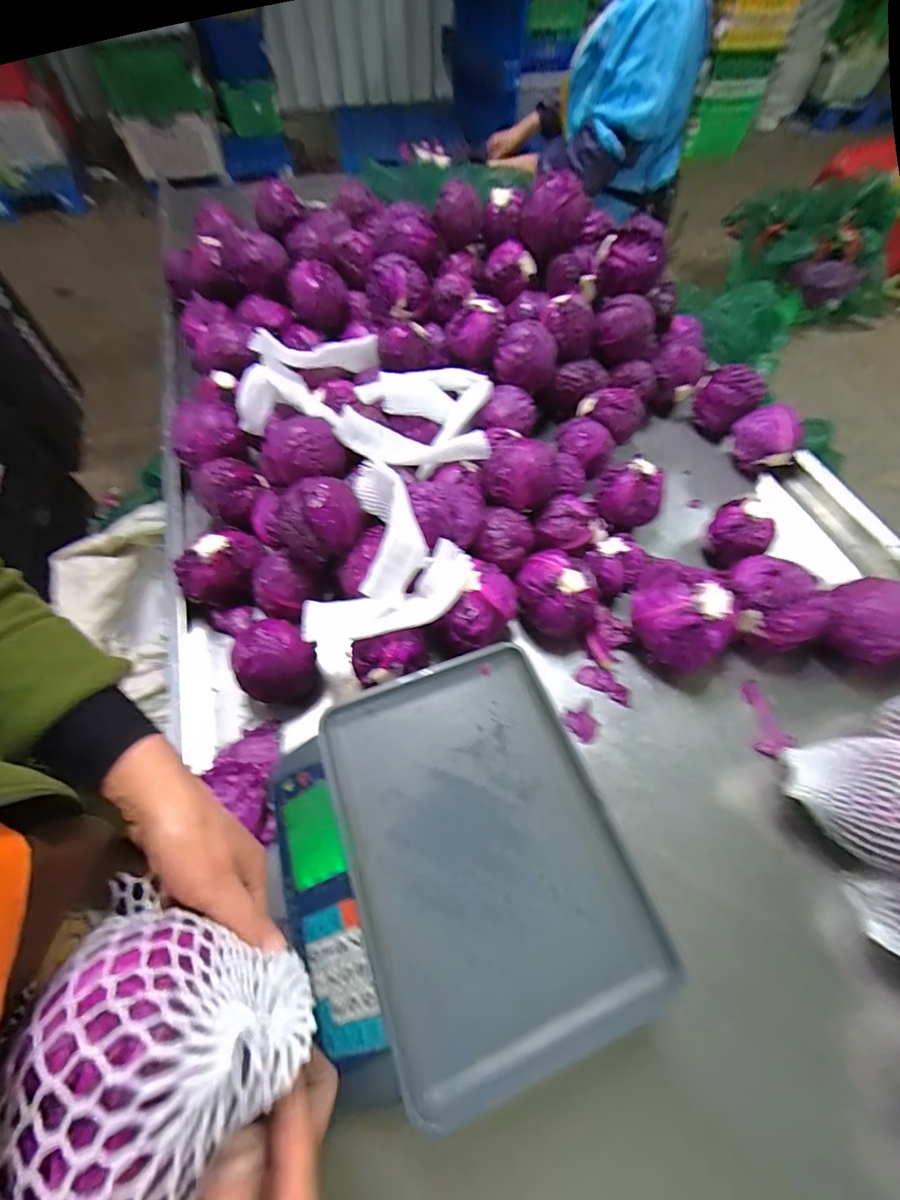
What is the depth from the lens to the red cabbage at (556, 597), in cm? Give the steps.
Edges: (555, 550), (555, 644)
Actual span parallel to the image plane ≈ 13.4 cm
Apparent span = 644 - 550 = 94 px
Focal length ≈ 460 px
Distance from the camera = focal length * actual span / apparent span = 460 * 13.4 / 94 = 65.6 cm
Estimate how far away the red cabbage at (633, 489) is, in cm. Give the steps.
Edges: (630, 459), (630, 530)
Actual span parallel to the image plane ≈ 11.7 cm
Apparent span = 530 - 459 = 71 px
Distance from the camera = focal length * actual span / apparent span = 460 * 11.7 / 71 = 75.8 cm
